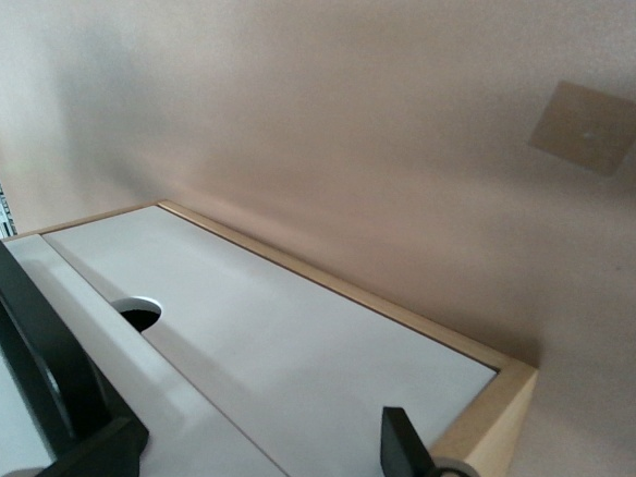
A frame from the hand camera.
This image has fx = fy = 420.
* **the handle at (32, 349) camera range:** 155 millimetres
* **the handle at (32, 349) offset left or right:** 85 millimetres left
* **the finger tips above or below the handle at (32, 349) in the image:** below
